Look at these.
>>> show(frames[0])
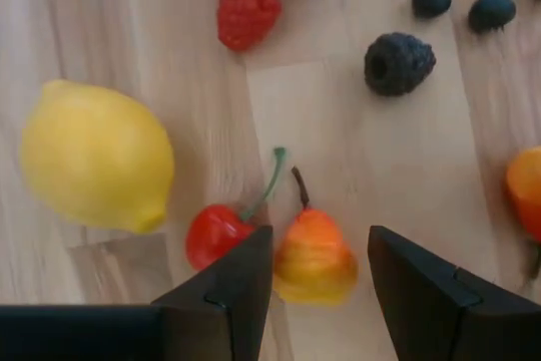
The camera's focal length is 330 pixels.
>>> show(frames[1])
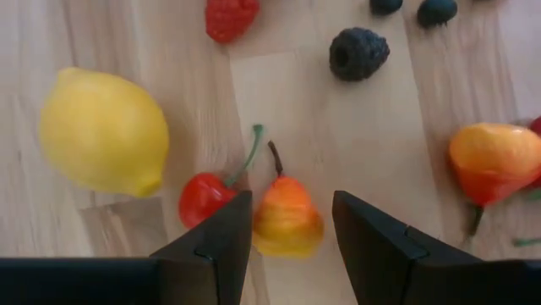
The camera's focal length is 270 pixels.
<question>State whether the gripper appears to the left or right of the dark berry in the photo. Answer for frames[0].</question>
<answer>left</answer>
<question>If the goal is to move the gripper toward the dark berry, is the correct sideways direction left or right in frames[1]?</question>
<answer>right</answer>
